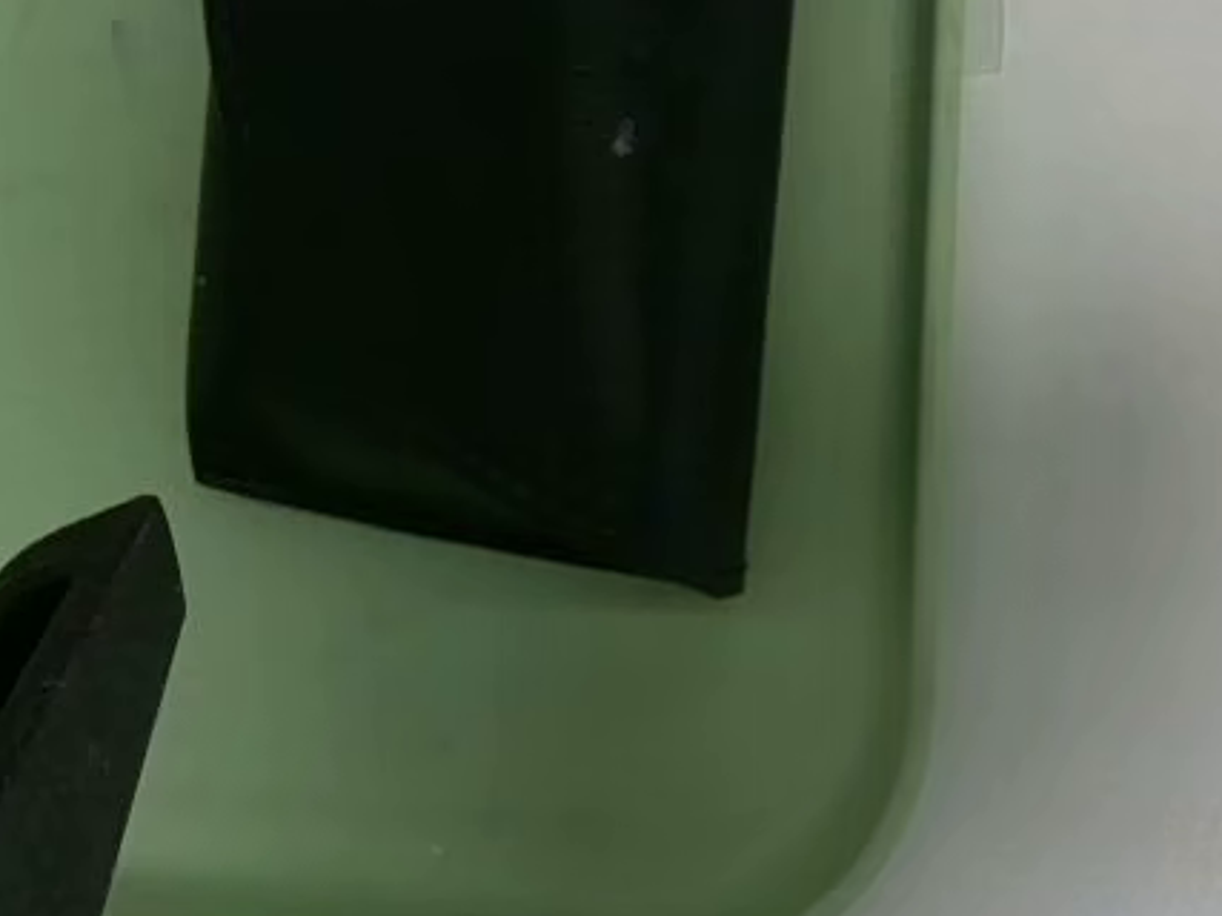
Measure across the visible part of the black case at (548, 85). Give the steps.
True span ≈ 6.4 cm
Opposite edges: (209, 60), (785, 104)
Span in pixels = √((785 − 209)² + (104 − 60)²) = 578 px
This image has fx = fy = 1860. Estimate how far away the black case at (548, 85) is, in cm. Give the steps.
Depth = focal length × true span ÷ span in pixels = 1860 × 6.4 ÷ 578 = 20.6 cm
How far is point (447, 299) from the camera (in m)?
0.20
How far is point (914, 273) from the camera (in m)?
0.22
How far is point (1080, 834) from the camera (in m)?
0.23
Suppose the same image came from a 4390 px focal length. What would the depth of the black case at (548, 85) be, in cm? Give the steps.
Depth = focal length × true span ÷ span in pixels = 4390 × 6.4 ÷ 578 = 48.6 cm
